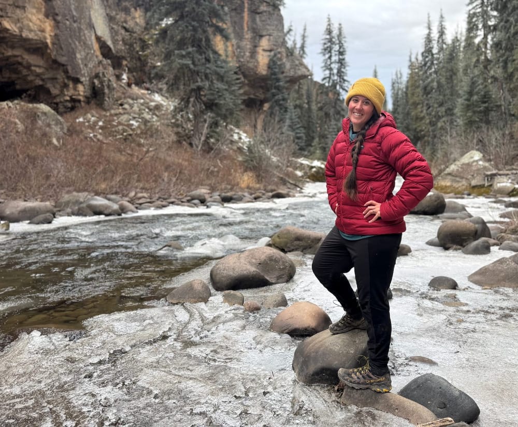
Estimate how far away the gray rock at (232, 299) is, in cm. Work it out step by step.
Edges: (222, 297), (244, 297)
Real span ~ 23.1 cm
Apparent span = 244 - 222 = 22 px
Focal length ~ 420 px
Distance from the camera = focal length * real span / apparent span = 420 * 23.1 / 22 = 441.0 cm
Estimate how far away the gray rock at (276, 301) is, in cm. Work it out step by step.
Edges: (262, 303), (287, 300)
Real span ~ 26.7 cm
Apparent span = sqrt((287 - 262)**2 + (303 - 300)**2) = 25 px
Distance from the camera = focal length * real span / apparent span = 420 * 26.7 / 25 = 448.6 cm
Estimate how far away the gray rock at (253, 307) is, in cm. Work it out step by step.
Edges: (243, 306), (260, 306)
Real span ~ 17.8 cm
Apparent span = 260 - 243 = 17 px
Distance from the camera = focal length * real span / apparent span = 420 * 17.8 / 17 = 439.8 cm
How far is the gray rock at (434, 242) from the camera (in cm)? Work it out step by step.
Edges: (425, 242), (439, 242)
Real span ~ 25.1 cm
Apparent span = 439 - 425 = 14 px
Distance from the camera = focal length * real span / apparent span = 420 * 25.1 / 14 = 753.0 cm
